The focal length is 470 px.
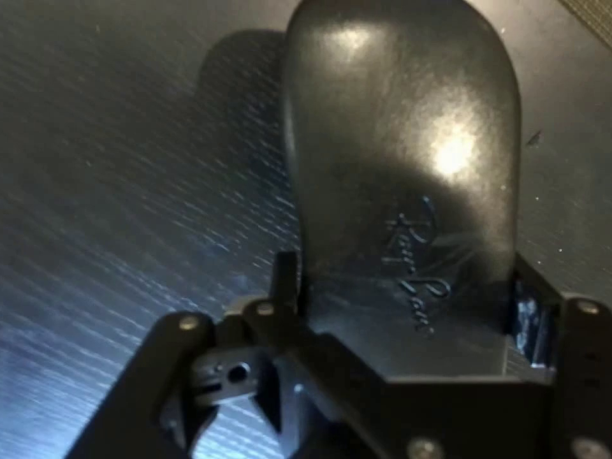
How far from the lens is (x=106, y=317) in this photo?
9.33 inches

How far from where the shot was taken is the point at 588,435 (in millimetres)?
71

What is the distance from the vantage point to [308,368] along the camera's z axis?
0.09m

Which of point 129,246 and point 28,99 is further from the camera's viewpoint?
point 129,246

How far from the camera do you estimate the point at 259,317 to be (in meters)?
0.12

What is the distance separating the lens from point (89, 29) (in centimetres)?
19.6

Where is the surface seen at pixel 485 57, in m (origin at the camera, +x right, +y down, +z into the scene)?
(0.050, -0.048, 0.129)

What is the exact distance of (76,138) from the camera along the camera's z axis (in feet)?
0.68

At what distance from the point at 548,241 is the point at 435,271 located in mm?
151

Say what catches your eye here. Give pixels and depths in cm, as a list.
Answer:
- eyeglass case [399, 191]: 13.8 cm

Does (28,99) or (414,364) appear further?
(28,99)

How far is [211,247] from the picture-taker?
0.23m

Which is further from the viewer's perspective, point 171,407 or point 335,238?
point 335,238

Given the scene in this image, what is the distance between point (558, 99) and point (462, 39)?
13.7 centimetres

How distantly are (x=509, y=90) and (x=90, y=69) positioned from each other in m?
0.17

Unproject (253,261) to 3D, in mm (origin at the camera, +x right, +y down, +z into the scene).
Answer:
(-27, 16, 239)

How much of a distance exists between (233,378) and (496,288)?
0.09 meters

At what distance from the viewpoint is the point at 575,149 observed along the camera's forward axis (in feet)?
0.80
